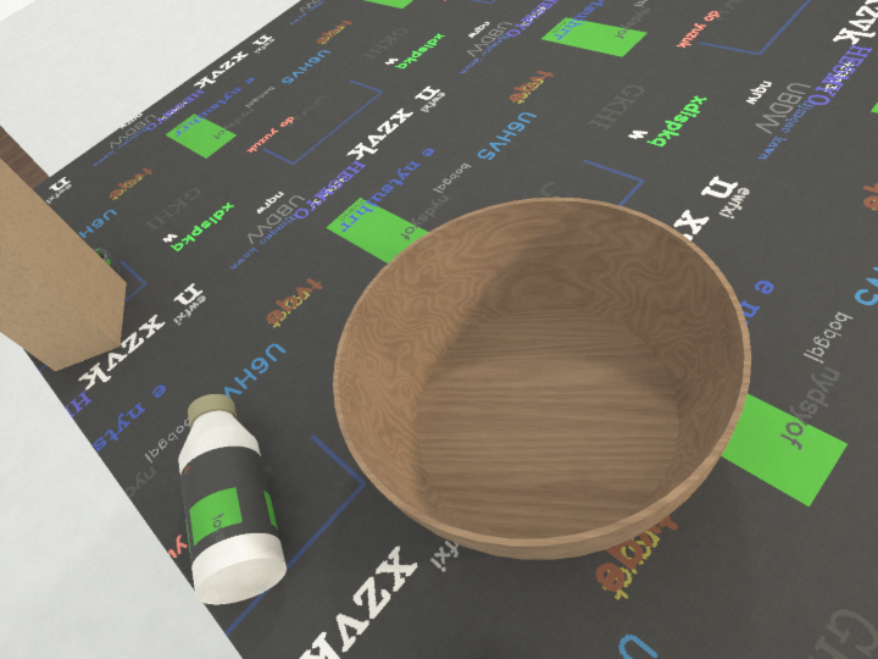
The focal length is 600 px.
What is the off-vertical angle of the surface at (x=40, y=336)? ~0°.
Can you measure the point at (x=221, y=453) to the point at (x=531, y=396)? ~0.19 m.
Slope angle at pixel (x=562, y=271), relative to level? ~68°.
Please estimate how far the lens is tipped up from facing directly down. ~39°.
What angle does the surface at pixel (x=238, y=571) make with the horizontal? ~90°.
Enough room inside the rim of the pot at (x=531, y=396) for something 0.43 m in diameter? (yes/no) No.
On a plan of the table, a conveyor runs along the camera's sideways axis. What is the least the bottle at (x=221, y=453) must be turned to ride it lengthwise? ~67°.
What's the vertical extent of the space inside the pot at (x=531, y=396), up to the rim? ~0.08 m.
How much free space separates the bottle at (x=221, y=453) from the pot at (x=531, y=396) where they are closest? ~0.07 m.
